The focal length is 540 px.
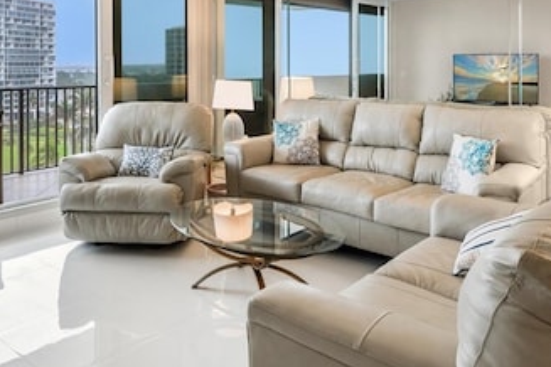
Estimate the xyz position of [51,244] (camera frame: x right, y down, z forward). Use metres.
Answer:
(-1.66, 0.45, 3.94)

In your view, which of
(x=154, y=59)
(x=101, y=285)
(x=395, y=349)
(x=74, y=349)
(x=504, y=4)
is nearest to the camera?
(x=395, y=349)

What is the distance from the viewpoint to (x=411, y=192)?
11.8 feet

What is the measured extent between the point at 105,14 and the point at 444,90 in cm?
303

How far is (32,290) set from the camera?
10.3 feet

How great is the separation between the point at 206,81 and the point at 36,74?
209 centimetres

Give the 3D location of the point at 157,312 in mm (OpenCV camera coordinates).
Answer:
(-622, 667, 2854)

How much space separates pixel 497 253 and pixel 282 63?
4.32 metres

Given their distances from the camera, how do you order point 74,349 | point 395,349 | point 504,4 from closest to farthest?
point 395,349 → point 74,349 → point 504,4

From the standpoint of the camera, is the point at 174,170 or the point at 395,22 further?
the point at 395,22

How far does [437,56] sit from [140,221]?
265 centimetres

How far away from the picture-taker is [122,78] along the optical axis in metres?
4.96

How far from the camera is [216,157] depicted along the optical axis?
574cm

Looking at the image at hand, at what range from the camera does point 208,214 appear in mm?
3247

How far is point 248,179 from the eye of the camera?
13.8 feet

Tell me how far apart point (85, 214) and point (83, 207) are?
0.06 metres

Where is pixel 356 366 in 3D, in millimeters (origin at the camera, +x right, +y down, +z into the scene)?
(195, 440, 1361)

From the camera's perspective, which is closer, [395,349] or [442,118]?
[395,349]

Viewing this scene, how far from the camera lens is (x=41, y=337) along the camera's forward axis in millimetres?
2584

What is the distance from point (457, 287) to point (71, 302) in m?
2.02

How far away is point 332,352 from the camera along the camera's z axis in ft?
4.59

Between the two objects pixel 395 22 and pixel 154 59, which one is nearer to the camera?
pixel 395 22

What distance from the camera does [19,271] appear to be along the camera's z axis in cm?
342
